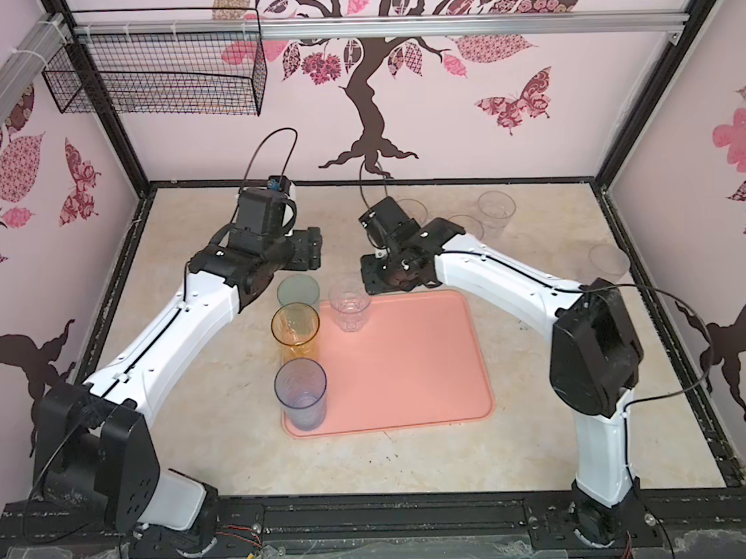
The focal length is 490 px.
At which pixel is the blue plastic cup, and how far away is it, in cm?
(301, 383), 80.3 cm
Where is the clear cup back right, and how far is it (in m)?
(492, 211), 1.127 m
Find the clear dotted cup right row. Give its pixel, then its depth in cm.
(610, 261), 100.7 cm
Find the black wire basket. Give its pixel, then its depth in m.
(110, 62), 0.961 m
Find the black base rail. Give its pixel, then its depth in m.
(705, 533), 0.752 m
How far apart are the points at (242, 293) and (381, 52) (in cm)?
64.7
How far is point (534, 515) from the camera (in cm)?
76.4
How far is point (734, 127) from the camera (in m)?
0.85
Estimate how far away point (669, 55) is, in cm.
98.6
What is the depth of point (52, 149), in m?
0.87
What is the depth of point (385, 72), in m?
1.05
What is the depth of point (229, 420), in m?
0.87
